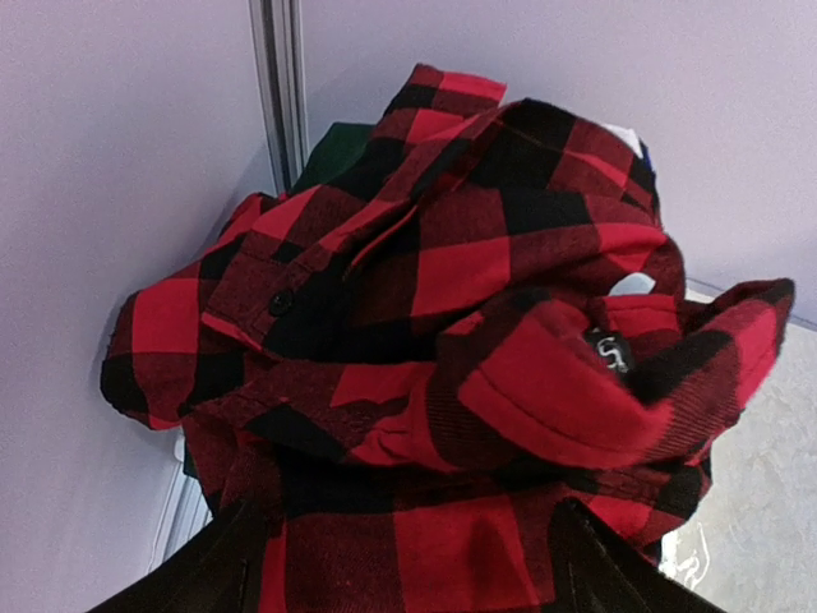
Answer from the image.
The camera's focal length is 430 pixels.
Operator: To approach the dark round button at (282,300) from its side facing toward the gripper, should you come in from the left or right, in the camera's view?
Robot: Right
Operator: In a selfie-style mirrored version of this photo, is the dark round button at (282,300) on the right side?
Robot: Yes
